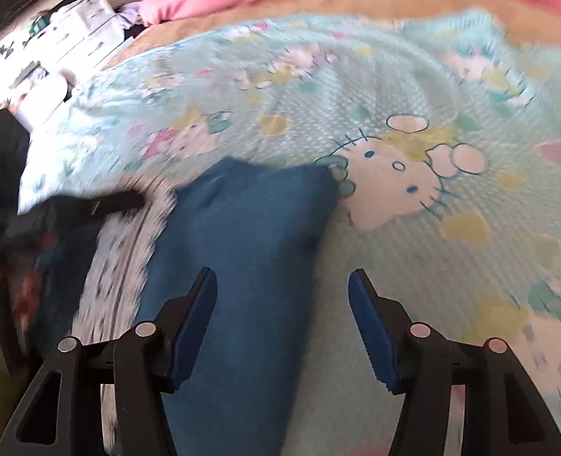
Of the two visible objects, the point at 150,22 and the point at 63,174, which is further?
the point at 150,22

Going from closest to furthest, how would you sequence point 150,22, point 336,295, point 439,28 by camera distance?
point 336,295
point 439,28
point 150,22

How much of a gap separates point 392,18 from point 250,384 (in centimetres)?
45.2

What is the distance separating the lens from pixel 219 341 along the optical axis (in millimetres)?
139

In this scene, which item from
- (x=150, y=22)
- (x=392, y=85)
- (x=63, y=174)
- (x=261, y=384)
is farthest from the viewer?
(x=150, y=22)

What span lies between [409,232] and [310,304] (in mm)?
71

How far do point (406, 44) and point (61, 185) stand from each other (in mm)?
518

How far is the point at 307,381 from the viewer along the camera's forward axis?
12.9cm

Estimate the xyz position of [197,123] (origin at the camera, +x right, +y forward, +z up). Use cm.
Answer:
(-9.2, 28.7, 11.4)

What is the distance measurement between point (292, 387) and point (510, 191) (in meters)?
0.180

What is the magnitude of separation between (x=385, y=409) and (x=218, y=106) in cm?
31.3

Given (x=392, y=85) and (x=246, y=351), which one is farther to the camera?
(x=392, y=85)

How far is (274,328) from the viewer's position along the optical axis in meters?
0.136

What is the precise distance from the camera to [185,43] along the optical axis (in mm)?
463

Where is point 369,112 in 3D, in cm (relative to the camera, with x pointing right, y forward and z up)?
(7.5, 21.5, 9.6)

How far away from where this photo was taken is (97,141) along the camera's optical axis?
362mm

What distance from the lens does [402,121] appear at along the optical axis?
20.0cm

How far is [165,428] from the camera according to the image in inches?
1.80

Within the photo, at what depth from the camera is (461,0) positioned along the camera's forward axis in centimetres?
30.1

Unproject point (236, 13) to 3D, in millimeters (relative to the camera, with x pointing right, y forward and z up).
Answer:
(-102, 496, 481)

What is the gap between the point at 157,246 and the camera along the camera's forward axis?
7.05 inches

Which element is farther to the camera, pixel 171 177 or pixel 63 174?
pixel 63 174

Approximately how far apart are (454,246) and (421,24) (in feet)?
1.057
